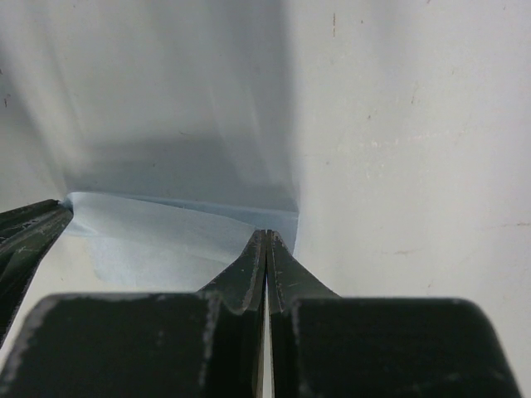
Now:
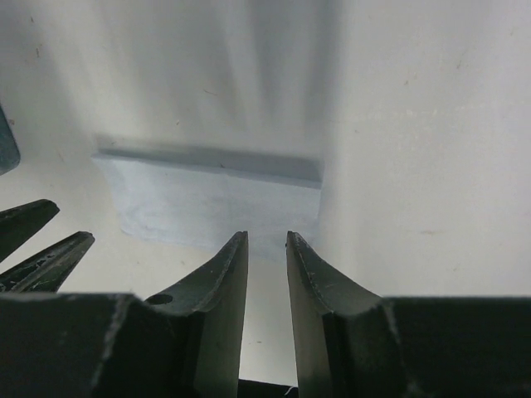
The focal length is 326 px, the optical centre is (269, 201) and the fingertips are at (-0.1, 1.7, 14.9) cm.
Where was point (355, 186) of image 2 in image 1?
[331, 213]
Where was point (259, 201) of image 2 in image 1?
[239, 233]
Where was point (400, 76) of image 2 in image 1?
[362, 112]
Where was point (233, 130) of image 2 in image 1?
[210, 167]
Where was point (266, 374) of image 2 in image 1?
out of view
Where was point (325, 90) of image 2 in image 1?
[296, 128]
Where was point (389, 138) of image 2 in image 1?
[358, 168]
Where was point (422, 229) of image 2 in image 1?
[397, 249]
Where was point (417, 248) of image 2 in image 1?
[394, 268]
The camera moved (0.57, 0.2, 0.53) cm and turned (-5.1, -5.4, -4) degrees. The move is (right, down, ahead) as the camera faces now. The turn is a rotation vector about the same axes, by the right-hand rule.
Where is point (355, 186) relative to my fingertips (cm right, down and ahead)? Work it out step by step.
In image 1: (331, 213)
Lens distortion: small
With the camera's turn undone = (331, 213) rotated by (5.1, 5.4, 4) degrees = (364, 189)
Shift in x = 364 − 355 = 9 px, too small to triangulate
Depth ≈ 17.4 cm
Right of the camera = (x − centre x) × depth / focal length = (355 − 269) × 17.4 / 326 = 4.6 cm
Down from the camera = (y − centre y) × depth / focal length = (186 − 201) × 17.4 / 326 = -0.8 cm
From the fingertips = (right, down, depth) − fingertips = (4.6, -0.8, 17.4) − (-0.1, 1.7, 14.9) = (4.7, -2.5, 2.5) cm
Between the fingers? no
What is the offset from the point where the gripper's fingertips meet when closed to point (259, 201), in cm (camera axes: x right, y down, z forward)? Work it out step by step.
In image 1: (239, 233)
Lens distortion: small
With the camera's turn undone = (239, 233) rotated by (5.1, 5.4, 4) degrees = (269, 203)
Shift in x = 269 − 259 = 10 px
Pixels from centre = 269 − 269 = 0 px
Depth = (focal length × move right − pixels from centre × move ahead) / shift = (326 × 0.57 − 0 × 0.53) / 10 = (185.82 − 0) / 10 = 185.82 / 10 = 18.6 cm
Right of the camera = (x − centre x) × depth / focal length = (259 − 269) × 18.6 / 326 = -0.6 cm
Down from the camera = (y − centre y) × depth / focal length = (201 − 201) × 18.6 / 326 = 0.0 cm
From the fingertips = (right, down, depth) − fingertips = (-0.6, 0.0, 18.6) − (-0.1, 1.7, 14.9) = (-0.5, -1.7, 3.7) cm
Between the fingers? no
